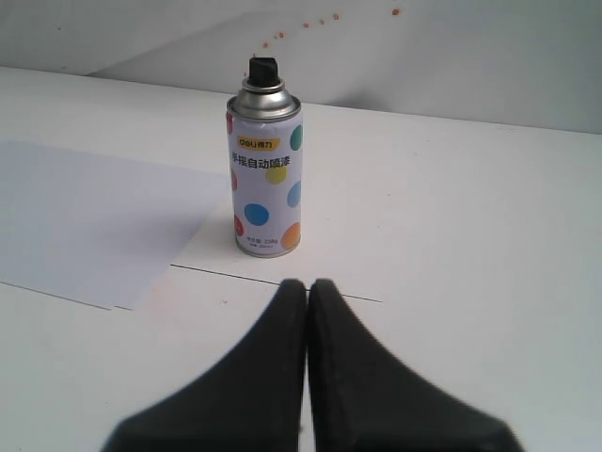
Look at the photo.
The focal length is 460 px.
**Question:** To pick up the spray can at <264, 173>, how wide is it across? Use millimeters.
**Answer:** approx. 59 mm

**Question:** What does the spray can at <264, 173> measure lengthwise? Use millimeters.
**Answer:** approx. 167 mm

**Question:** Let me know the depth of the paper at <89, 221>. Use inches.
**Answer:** approx. 17.7 in

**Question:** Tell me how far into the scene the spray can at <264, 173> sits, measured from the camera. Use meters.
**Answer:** approx. 0.364 m

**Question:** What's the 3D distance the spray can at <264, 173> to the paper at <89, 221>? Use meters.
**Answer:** approx. 0.199 m

